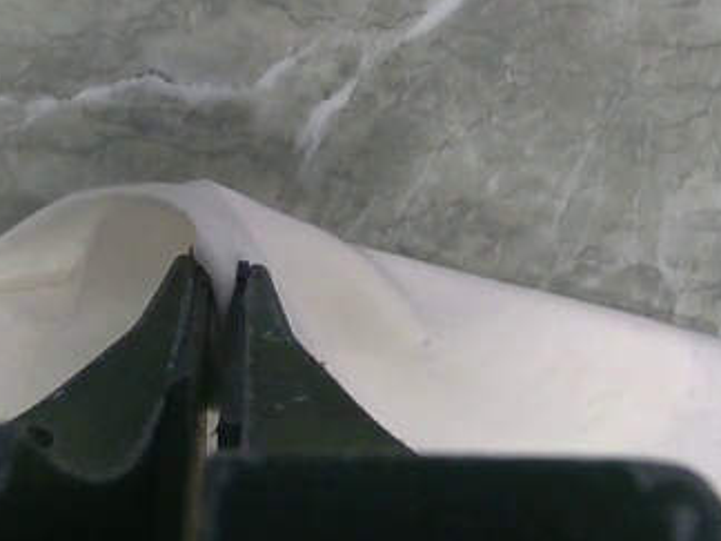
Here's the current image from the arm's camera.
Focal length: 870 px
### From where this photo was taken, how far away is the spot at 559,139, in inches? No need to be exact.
9 in

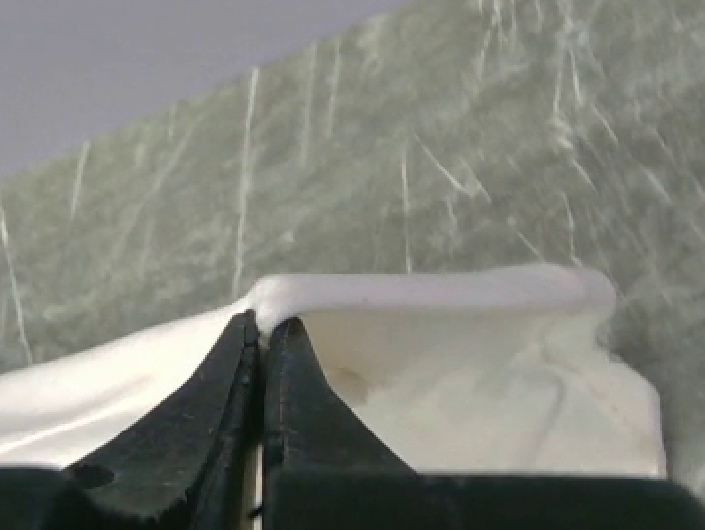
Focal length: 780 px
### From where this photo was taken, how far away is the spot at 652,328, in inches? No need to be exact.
16 in

